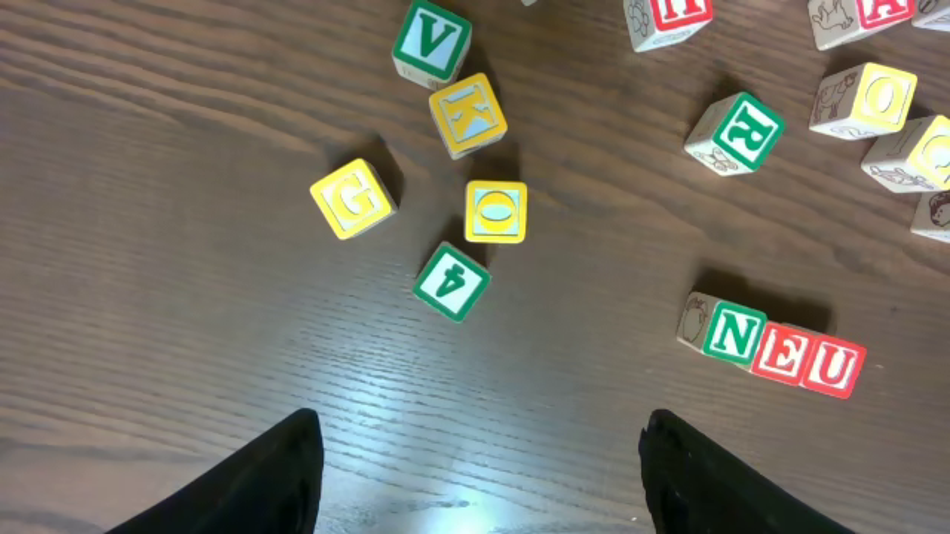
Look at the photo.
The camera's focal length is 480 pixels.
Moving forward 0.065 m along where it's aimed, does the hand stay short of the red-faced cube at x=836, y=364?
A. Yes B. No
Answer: A. Yes
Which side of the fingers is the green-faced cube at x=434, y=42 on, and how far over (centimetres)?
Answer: left: 2.0 cm
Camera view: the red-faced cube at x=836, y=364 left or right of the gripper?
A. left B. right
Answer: B. right
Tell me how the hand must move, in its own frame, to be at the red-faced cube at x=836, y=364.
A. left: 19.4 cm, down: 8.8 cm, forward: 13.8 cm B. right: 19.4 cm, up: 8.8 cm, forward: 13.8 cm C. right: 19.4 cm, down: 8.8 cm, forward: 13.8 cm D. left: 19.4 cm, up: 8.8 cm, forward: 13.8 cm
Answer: C. right: 19.4 cm, down: 8.8 cm, forward: 13.8 cm
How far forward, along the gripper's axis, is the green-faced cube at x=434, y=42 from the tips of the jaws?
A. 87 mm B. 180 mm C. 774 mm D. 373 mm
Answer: B. 180 mm
